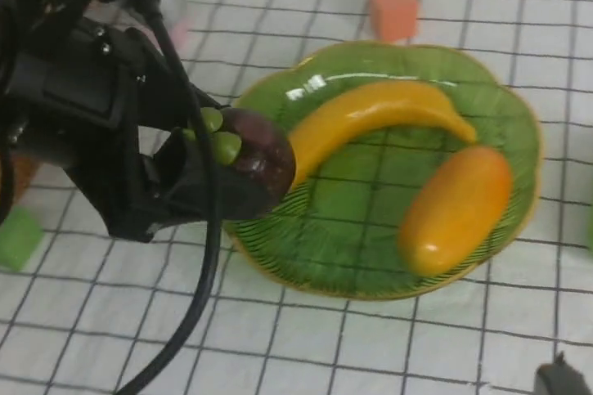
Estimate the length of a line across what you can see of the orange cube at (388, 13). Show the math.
Physical span ≈ 4.5 cm
Endpoints: (369, 16), (418, 9)
Apparent span = √((418 − 369)² + (16 − 9)²) = 49 px
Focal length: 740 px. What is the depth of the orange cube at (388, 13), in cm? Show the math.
Distance = focal length × physical span / apparent span = 740 × 4.5 / 49 = 68.0 cm
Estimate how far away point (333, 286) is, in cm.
53.1
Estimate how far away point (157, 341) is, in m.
0.529
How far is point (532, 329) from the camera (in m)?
0.511
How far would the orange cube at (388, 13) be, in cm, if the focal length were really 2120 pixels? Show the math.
Distance = focal length × physical span / apparent span = 2120 × 4.5 / 49 = 194.7 cm
